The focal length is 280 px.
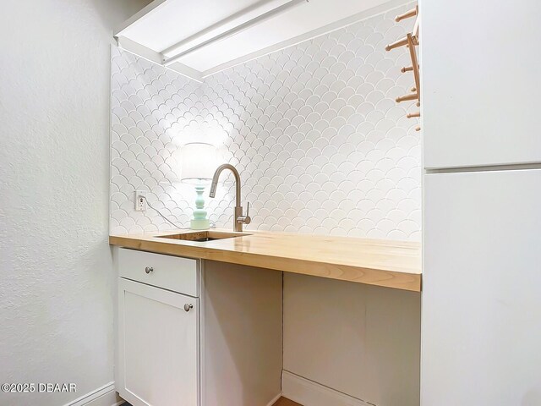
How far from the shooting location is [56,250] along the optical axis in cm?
128

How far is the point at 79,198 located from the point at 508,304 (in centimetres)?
162

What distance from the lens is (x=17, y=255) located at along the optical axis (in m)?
1.17

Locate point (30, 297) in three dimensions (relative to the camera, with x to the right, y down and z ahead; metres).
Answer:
(-1.03, 0.41, 1.20)

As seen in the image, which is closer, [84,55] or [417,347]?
[417,347]

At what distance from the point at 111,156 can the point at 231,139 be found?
70 cm

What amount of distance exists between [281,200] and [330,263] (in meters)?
0.87

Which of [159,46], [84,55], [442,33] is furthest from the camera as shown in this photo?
[159,46]

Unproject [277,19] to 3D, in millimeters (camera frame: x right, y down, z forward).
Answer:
(36, -904, 1381)

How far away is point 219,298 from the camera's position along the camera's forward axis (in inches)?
45.0

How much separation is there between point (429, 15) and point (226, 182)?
1.41 metres

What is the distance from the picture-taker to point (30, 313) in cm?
120

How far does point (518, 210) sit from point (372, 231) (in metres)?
0.79

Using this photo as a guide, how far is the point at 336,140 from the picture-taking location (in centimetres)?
140

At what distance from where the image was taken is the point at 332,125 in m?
1.41

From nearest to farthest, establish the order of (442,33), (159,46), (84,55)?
(442,33) < (84,55) < (159,46)

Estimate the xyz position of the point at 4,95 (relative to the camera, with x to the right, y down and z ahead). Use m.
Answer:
(-1.08, -0.44, 1.14)

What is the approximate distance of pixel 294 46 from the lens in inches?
60.7

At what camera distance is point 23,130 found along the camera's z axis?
1.19m

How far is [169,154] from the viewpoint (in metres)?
1.74

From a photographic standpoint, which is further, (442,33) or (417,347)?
(417,347)

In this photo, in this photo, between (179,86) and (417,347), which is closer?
(417,347)

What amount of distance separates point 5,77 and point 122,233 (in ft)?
2.69
